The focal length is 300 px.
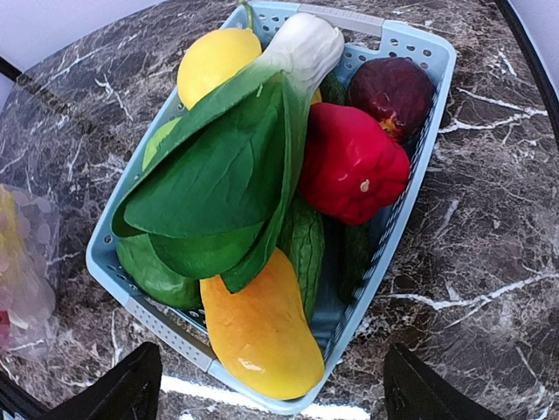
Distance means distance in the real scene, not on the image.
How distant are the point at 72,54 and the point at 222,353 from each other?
0.674m

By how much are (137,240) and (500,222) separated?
31.1cm

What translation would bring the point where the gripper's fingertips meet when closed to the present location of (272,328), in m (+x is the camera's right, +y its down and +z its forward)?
(0.000, 0.009, 0.053)

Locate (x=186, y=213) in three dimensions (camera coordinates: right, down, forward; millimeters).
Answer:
(-33, 1, 113)

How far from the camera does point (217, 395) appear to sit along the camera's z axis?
0.791 ft

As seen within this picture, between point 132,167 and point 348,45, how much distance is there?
8.88 inches

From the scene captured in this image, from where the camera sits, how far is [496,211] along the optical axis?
21.9cm

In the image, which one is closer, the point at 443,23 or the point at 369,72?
the point at 369,72

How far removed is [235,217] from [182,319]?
130 millimetres

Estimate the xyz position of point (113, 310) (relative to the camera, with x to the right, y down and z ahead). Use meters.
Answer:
(-0.178, 0.112, 0.293)

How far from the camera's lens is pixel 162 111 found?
0.235 metres

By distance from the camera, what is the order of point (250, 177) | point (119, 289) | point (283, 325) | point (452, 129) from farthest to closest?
point (452, 129)
point (119, 289)
point (283, 325)
point (250, 177)

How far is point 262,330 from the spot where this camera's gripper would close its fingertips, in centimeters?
5.4

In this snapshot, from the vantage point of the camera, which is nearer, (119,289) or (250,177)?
(250,177)

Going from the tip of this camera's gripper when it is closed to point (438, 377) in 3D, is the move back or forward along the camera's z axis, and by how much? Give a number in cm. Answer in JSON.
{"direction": "back", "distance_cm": 2.7}

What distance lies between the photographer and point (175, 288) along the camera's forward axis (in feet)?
0.646

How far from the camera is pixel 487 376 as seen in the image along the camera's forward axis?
0.184 metres

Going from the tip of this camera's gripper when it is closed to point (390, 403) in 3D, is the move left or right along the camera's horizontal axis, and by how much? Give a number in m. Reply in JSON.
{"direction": "right", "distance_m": 0.041}

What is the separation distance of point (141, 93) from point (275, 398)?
0.399m

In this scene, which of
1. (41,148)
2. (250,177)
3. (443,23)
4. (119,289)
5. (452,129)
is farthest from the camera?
(41,148)

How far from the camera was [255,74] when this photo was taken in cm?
15.9

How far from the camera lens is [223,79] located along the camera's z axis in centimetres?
19.9

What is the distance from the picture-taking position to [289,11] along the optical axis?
237mm

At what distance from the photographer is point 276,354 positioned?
0.455 feet

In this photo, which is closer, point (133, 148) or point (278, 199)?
point (278, 199)

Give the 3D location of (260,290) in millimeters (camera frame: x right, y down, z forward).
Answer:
(-6, 44, 159)

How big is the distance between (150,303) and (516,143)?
36.5 cm
